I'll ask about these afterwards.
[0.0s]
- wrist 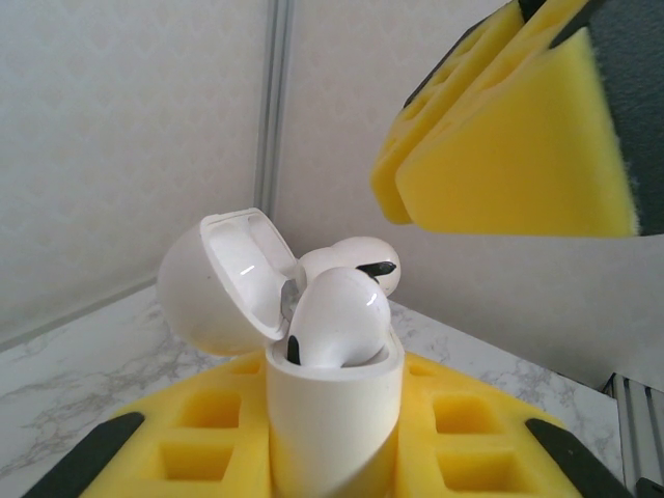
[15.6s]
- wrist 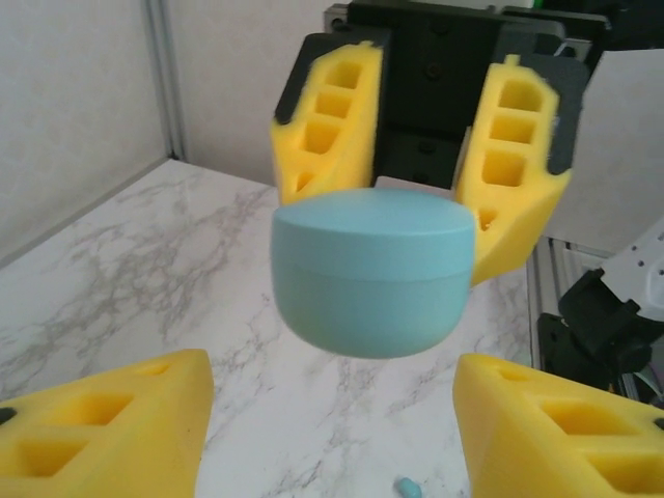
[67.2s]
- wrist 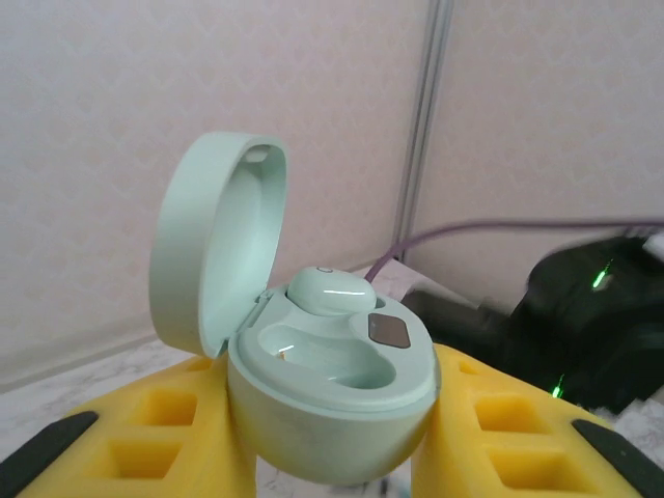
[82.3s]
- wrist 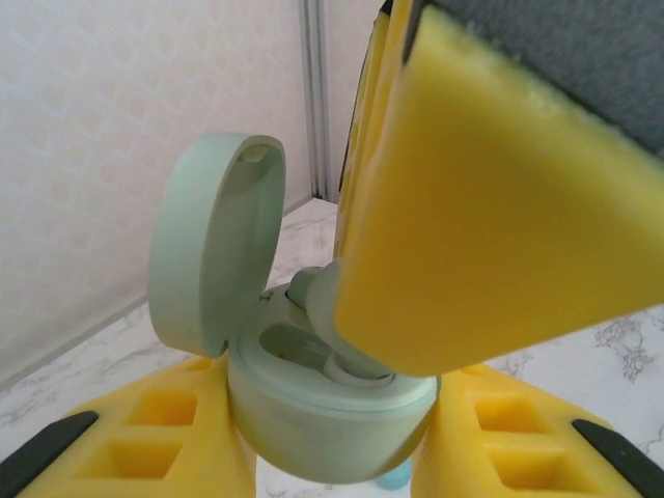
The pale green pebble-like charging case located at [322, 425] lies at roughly 0.058 metres from the camera.
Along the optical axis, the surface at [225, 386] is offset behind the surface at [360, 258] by 0.024 metres.
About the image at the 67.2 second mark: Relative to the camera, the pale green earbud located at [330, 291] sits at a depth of 0.091 metres.
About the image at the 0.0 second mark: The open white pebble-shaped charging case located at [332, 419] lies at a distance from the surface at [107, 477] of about 0.028 metres.
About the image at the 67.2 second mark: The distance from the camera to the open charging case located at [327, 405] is 0.058 metres.
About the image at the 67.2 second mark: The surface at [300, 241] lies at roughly 0.836 metres from the camera.
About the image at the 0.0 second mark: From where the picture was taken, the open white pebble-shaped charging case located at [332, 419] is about 0.053 metres away.
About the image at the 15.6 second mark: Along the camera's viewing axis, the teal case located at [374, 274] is 0.064 metres out.
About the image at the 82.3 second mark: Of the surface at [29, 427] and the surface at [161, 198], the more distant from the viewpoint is the surface at [161, 198].
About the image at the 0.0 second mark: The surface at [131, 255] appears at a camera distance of 0.669 metres.
